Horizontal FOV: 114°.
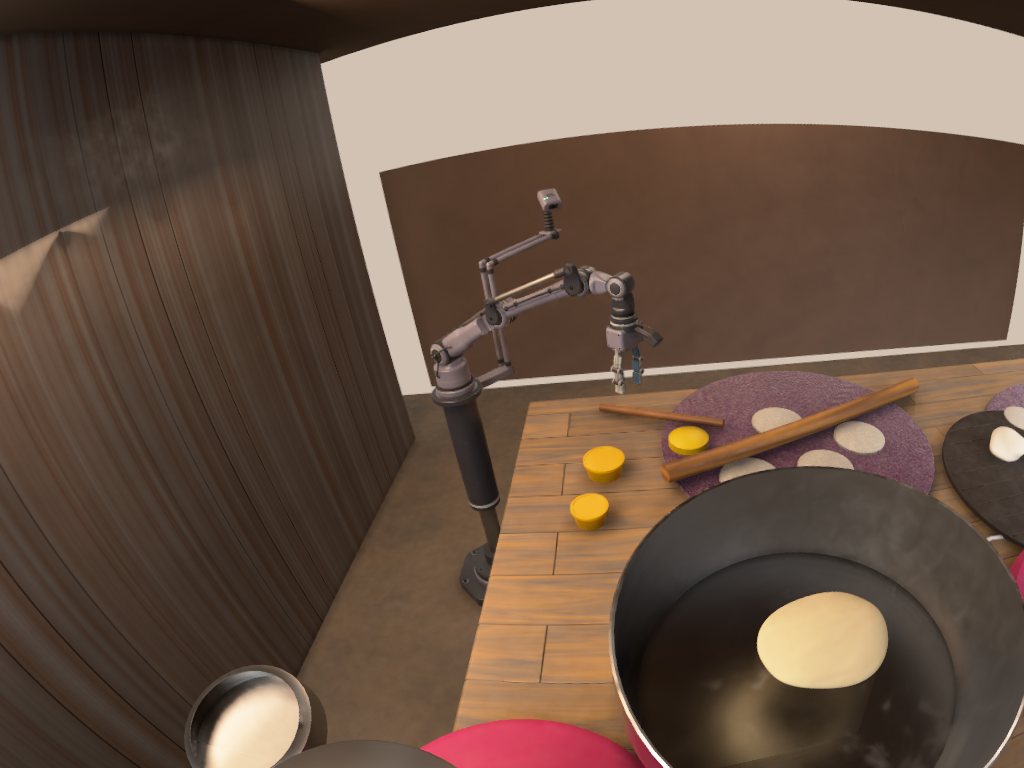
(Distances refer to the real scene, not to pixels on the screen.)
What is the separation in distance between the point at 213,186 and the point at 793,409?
2.072 metres

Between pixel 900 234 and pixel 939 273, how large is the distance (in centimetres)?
49.5

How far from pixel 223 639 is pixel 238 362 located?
95.6 cm

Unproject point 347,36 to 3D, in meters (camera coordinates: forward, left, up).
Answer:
(1.975, 0.786, 1.660)

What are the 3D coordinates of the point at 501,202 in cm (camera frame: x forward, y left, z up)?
(308.4, 6.6, 113.9)

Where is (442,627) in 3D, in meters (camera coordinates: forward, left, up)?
(1.857, 0.274, -0.961)

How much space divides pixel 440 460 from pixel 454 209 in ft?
5.171

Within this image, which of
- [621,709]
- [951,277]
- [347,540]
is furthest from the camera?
[951,277]

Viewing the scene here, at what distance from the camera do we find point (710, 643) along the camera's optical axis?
840mm

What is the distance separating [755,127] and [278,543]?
10.870 ft

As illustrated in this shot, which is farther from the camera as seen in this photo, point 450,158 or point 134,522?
point 450,158

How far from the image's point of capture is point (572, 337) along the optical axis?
11.337 ft

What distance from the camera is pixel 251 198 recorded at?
5.604ft

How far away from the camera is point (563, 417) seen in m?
1.683

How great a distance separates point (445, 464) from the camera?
2874mm

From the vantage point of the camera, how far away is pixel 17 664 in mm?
639

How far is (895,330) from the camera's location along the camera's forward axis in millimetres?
3018

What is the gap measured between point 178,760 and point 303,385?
1.520 m

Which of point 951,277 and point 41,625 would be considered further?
point 951,277

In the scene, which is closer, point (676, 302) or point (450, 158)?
point (450, 158)

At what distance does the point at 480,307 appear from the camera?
344.8 centimetres

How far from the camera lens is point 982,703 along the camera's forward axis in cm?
46.7

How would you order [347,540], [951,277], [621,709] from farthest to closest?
[951,277] → [347,540] → [621,709]
